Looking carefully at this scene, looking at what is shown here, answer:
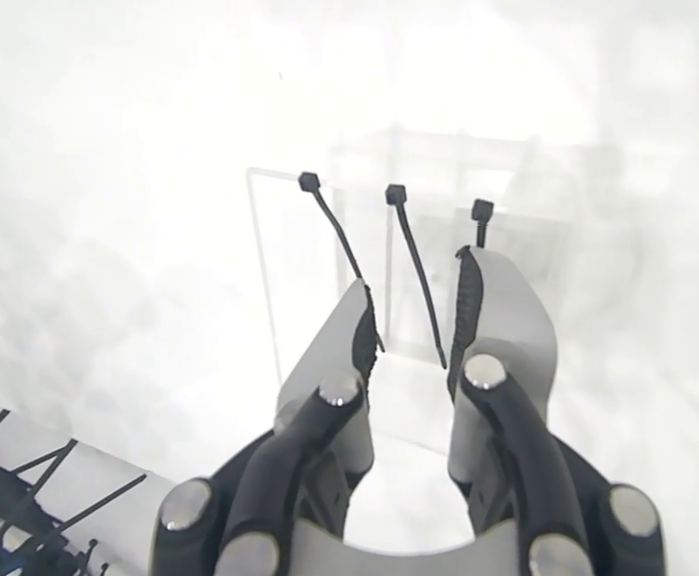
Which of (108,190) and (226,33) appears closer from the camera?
(226,33)

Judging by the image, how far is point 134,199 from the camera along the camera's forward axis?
0.226 m

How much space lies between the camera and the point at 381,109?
13.7 centimetres

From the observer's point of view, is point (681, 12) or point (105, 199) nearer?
point (681, 12)

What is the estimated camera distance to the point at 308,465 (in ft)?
0.249

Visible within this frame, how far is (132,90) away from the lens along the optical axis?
18.9 cm

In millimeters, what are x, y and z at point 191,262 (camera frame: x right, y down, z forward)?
(-77, -13, 231)

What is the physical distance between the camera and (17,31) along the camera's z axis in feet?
0.668

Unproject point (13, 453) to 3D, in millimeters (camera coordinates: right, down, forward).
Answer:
(-2134, 1093, 3227)

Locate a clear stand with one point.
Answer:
(267, 261)

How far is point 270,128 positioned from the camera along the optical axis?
0.164m

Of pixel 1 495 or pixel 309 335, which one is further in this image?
pixel 1 495

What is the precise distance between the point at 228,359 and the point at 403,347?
12.2cm

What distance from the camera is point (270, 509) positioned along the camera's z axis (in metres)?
0.067

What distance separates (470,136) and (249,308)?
0.149m

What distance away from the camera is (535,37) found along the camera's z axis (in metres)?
0.103

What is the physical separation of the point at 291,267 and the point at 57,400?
31.1 cm

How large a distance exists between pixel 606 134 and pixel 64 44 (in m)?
0.216
